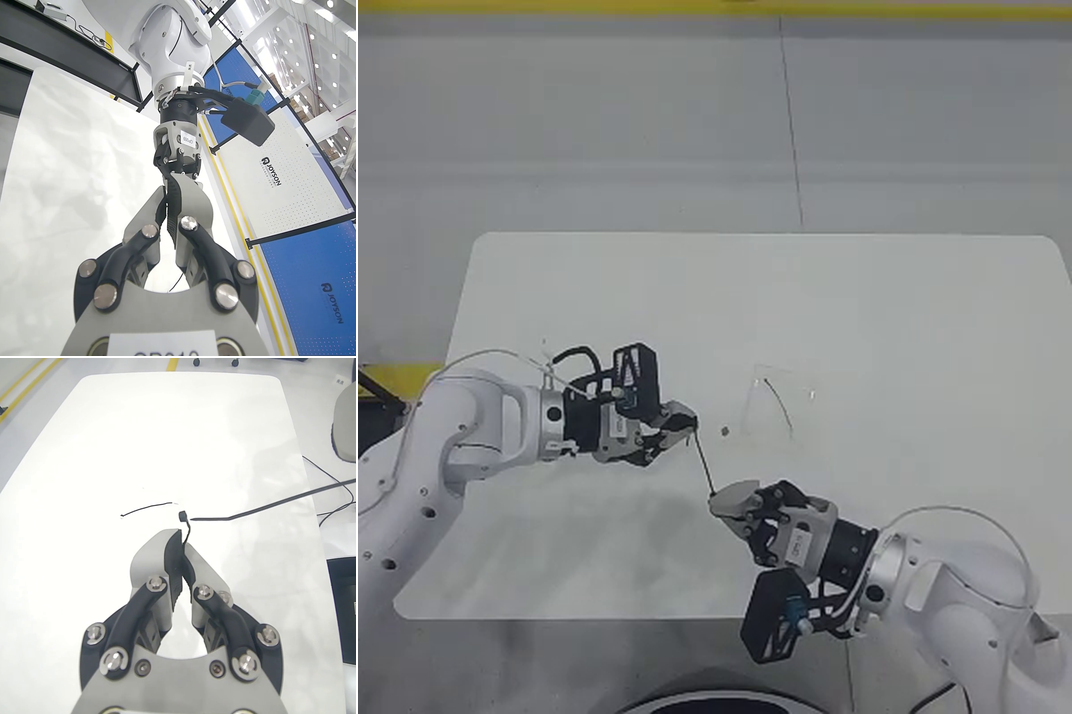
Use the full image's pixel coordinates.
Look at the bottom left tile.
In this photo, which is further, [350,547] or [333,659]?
[350,547]

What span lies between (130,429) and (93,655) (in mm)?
451

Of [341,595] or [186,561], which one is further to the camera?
[341,595]

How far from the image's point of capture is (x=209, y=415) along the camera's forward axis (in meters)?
0.413

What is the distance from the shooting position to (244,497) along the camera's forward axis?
306 millimetres

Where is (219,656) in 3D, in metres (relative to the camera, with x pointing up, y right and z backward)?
(-0.043, 0.015, -0.060)

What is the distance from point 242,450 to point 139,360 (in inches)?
96.19

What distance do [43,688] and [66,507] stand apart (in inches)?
10.67

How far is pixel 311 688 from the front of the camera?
183 millimetres

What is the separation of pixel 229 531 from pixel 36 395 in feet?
8.366

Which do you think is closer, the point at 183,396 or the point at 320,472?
the point at 183,396

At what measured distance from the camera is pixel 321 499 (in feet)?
3.309

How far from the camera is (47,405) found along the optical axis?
1649mm

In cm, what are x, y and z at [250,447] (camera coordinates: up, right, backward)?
(17.8, 14.5, -35.9)

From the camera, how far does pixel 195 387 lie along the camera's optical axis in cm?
47.0

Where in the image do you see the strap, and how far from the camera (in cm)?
[272,506], 29.5 cm

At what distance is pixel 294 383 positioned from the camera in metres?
1.606

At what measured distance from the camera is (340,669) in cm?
18.4
